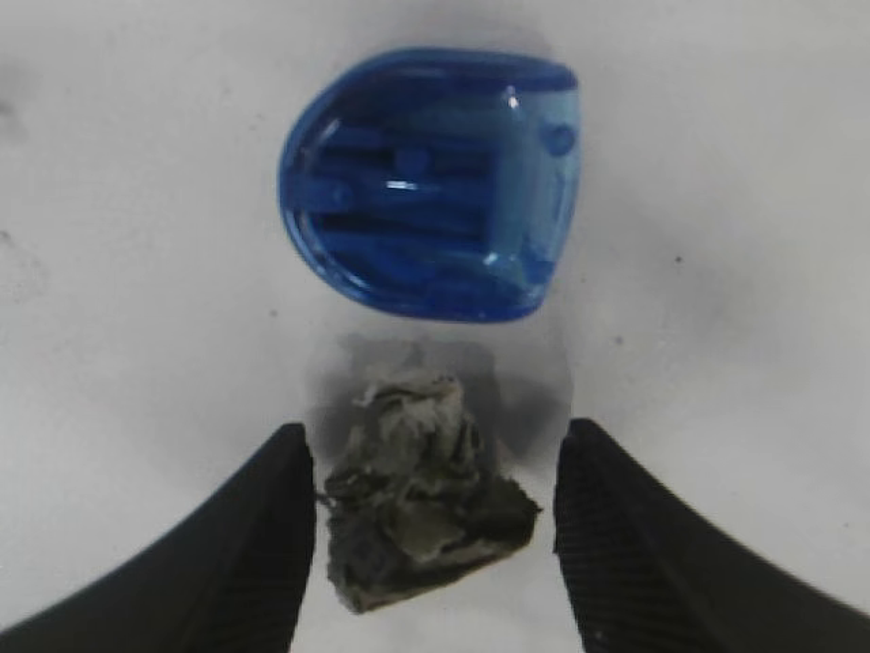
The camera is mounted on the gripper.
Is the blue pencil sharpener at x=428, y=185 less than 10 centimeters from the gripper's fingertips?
Yes.
